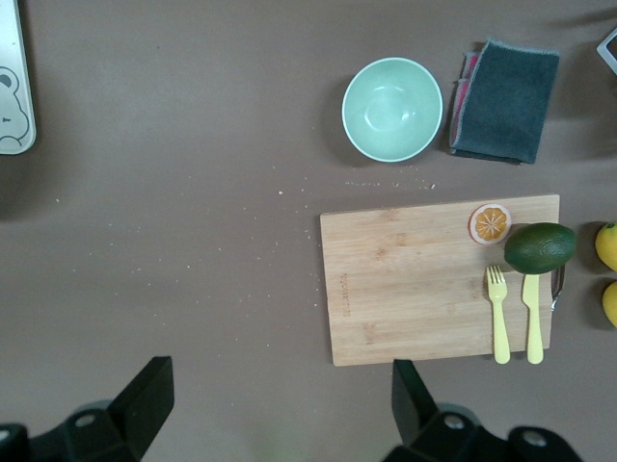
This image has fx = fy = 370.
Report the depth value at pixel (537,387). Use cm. 58.7 centimeters.
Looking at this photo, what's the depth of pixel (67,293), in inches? 22.1 inches.
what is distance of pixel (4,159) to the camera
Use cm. 51.7 centimeters.
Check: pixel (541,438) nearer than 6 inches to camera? Yes.
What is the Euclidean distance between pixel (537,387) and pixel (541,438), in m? 0.610 meters.
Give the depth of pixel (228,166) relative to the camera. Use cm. 51.5 centimeters.
